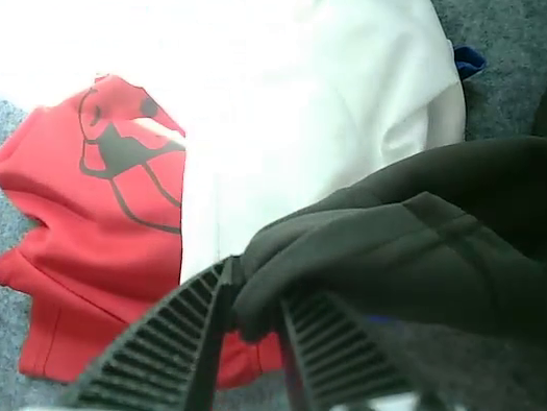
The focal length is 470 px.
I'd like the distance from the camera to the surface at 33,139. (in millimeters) The surface at 33,139 sits about 260 mm away.
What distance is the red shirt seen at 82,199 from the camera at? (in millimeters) That's 242 mm.
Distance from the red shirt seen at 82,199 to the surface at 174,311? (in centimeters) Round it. It's about 16 cm.
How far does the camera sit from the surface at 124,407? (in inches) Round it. Estimated at 3 in.
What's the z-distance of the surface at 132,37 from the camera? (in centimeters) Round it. Close to 30 cm.
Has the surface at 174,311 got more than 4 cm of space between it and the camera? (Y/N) Y
